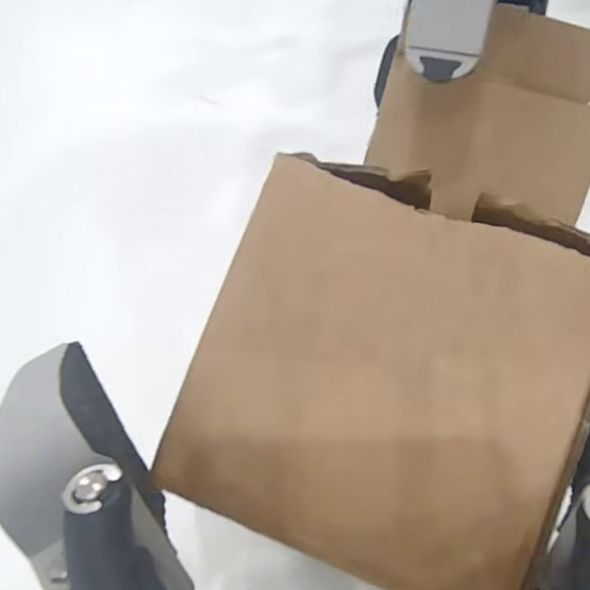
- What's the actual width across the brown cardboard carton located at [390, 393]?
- 0.085 m, roughly.
